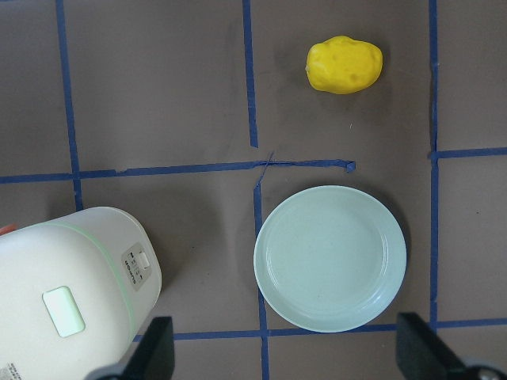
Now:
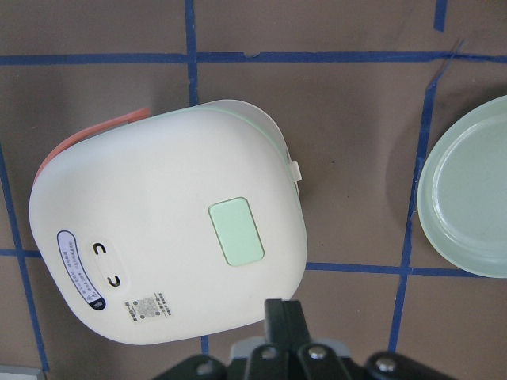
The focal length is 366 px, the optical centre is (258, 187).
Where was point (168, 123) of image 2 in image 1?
[16, 237]
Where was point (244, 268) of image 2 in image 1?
[71, 339]
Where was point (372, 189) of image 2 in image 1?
[226, 267]
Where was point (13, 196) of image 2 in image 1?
out of view
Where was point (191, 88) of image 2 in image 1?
[76, 198]
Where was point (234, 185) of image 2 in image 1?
[59, 278]
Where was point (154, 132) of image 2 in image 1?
[5, 244]
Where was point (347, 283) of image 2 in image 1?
[219, 348]
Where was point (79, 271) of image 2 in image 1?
out of view
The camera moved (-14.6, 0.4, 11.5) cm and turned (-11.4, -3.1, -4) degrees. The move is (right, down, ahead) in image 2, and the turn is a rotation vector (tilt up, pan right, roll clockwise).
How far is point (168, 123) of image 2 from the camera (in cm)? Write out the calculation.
Match in image 1: (16, 237)
Lens distortion: small
Corrected for the turn = (16, 237) rotated by (11.4, 3.1, 4) degrees = (44, 148)
Parallax in x = 44 - 168 = -124 px
Pixels from centre = 44 - 258 = -214 px
Depth = (focal length * move right - pixels from centre * move ahead) / parallax = (366 * (-14.6) - (-214) * 11.5) / (-124) = (-5343.6 - (-2461)) / (-124) = -2882.6 / (-124) = 23.2 cm
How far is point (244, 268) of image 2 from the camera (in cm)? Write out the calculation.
Match in image 1: (71, 339)
Lens distortion: small
Corrected for the turn = (71, 339) rotated by (11.4, 3.1, 4) degrees = (98, 245)
Parallax in x = 98 - 244 = -146 px
Pixels from centre = 98 - 258 = -160 px
Depth = (focal length * move right - pixels from centre * move ahead) / parallax = (366 * (-14.6) - (-160) * 11.5) / (-146) = (-5343.6 - (-1840)) / (-146) = -3503.6 / (-146) = 24.0 cm
